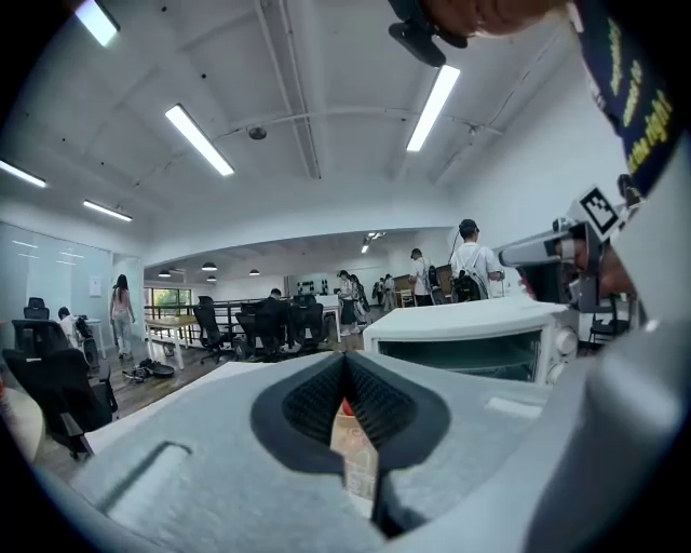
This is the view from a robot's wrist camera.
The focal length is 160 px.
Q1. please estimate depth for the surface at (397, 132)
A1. 2.04 meters.

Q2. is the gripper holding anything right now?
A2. it's hard to tell if it's gripping anything, but something tan with a bit of red shows in the gap between the jaws.

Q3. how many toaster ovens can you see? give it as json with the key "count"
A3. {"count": 1}

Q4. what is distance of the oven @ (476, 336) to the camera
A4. 0.22 meters.

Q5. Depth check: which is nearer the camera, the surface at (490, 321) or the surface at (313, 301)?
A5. The surface at (490, 321).

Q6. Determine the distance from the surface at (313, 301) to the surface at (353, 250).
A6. 2.76 meters.

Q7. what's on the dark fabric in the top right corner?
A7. it has yellow lettering printed on it.

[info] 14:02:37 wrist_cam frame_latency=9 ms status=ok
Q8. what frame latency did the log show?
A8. the frame latency was 9 ms.

